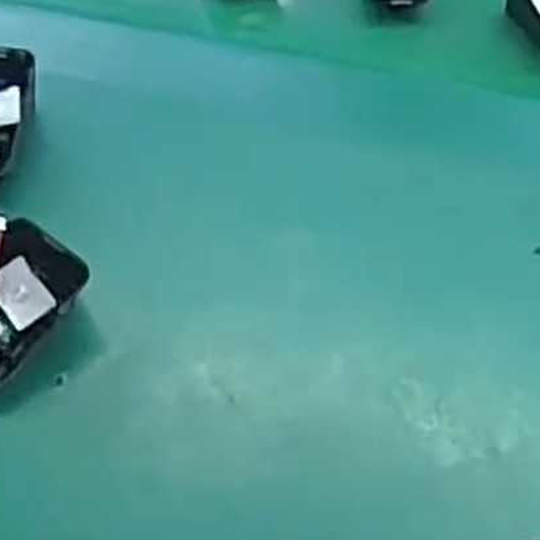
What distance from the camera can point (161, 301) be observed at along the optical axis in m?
0.469

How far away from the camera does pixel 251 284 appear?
0.479 m

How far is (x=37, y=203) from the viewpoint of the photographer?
0.480 metres

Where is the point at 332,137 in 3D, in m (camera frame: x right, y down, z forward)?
(0.036, -0.076, 0.568)

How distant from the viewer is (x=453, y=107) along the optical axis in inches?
22.87

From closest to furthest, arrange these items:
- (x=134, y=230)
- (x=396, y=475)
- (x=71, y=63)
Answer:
(x=396, y=475)
(x=134, y=230)
(x=71, y=63)

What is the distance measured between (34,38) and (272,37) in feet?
0.468

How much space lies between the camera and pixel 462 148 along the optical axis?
0.557 metres

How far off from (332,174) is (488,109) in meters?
0.105

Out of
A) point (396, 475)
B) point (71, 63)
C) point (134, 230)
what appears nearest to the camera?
point (396, 475)

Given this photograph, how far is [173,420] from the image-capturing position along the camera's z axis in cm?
43.6

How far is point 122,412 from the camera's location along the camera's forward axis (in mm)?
439

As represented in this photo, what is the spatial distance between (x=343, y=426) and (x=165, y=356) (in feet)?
0.278

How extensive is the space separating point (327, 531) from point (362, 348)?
0.084 metres

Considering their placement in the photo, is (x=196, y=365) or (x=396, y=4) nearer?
(x=196, y=365)

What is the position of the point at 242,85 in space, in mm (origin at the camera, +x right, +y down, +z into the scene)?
(-16, -110, 587)

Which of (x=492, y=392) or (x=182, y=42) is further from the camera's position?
(x=182, y=42)

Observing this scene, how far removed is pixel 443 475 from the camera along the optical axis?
0.426 m

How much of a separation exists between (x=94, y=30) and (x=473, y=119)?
234 mm

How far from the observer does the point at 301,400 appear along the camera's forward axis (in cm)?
44.4

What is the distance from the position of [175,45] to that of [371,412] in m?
0.274

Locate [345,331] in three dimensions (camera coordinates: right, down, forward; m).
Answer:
(0.035, 0.028, 0.464)

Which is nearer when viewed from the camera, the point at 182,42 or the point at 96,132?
the point at 96,132
